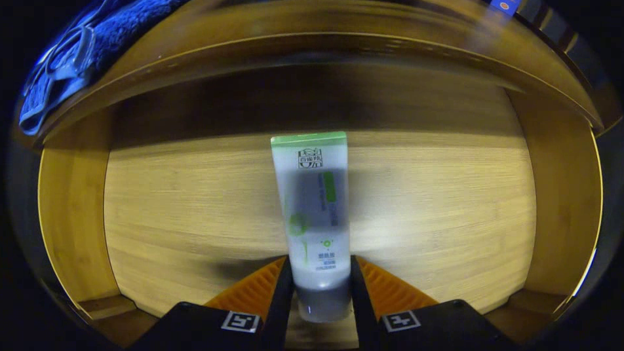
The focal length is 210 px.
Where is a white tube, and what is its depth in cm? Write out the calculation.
Location: (309, 156)
Endpoints: (286, 230), (348, 225)
Size in the image = sqrt((348 - 286)^2 + (230 - 225)^2) = 62 px
Physical size ≈ 3.3 cm
Depth = focal length * physical size / size in the image = 210 * 3.3 / 62 = 11.2 cm
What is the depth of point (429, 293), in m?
0.142
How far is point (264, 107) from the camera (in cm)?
15.5
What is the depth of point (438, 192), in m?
0.150
